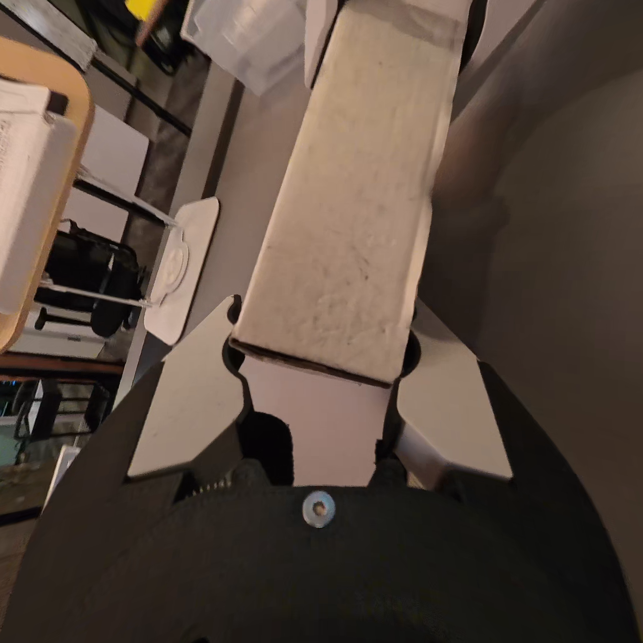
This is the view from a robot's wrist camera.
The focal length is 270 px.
### Length of the straight line joining the point at (68, 476) and the point at (188, 193) (centimetres)? Tell me briefly.
Between the point at (68, 476) and the point at (188, 193), the distance is 53.6 centimetres.

### Length of the straight line joining the point at (1, 423) and the point at (193, 530) (centimetres)? Tell me briefly.
Between the point at (1, 423) and the point at (193, 530), the distance is 438.6 centimetres.

### Length of the straight line joining the point at (275, 167) and the point at (492, 11) (centimetres)? Tell me briefly.
Between the point at (275, 167) and the point at (492, 11), the distance is 25.6 centimetres.

### Depth reading at the point at (275, 167) (centimetres)? Tell me briefly.
The depth of the point at (275, 167) is 31.9 centimetres.

